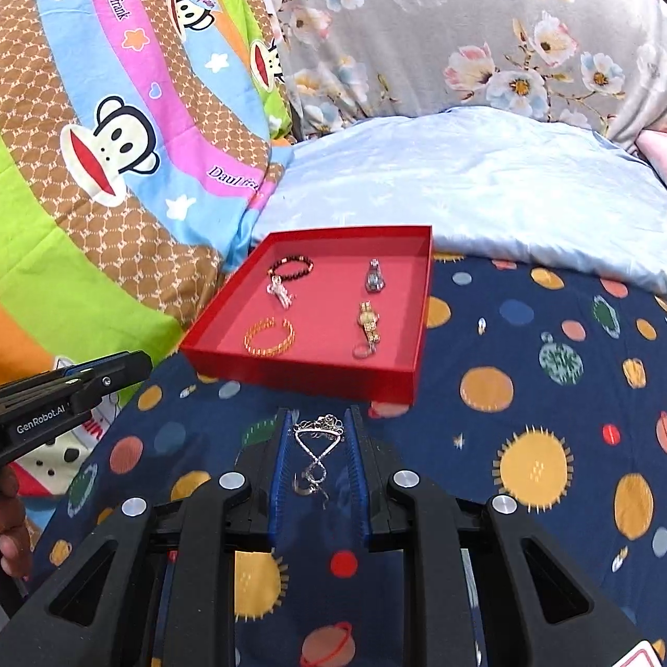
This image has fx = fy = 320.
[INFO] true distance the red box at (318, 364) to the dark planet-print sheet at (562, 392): 0.226 meters.
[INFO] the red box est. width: 0.250 meters.
